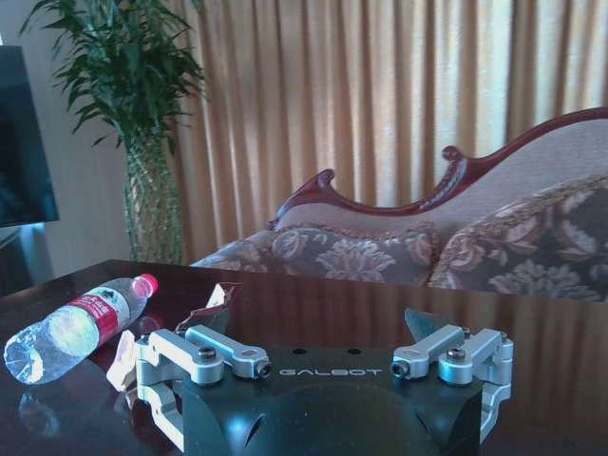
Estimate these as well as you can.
how far apart the bottle near 77,329 and the spot at 168,322
In centimetres, please. Tell me briefly.
~12.2 centimetres
depth from camera for the bench near 380,313
In centimetres, please. Answer in a sentence.
I'd estimate 46.9 centimetres.
Tell me how far into the scene the spot at 64,141 sits, measured from the camera. In centimetres, please. Answer in a sentence.
Its depth is about 244.9 centimetres.
Depth estimate for the bottle near 77,329, please. In centimetres, please. Tell me briefly.
Estimated at 38.6 centimetres.
Determine whether the spot at 524,90 is positioned farther from the camera than the spot at 364,136.
No
Can you tell how far the spot at 168,322 is from the camera? In centimetres, please. Answer in a sentence.
The camera is 49.2 centimetres from the spot at 168,322.
how far away is the spot at 31,303 from the camera in this shot
In centimetres, please. Tell me briefly.
Looks like 59.1 centimetres.
Quick one: how much further out is the spot at 439,127 than the spot at 510,435? In centimetres, please. Tell me briefly.
Close to 177.1 centimetres.
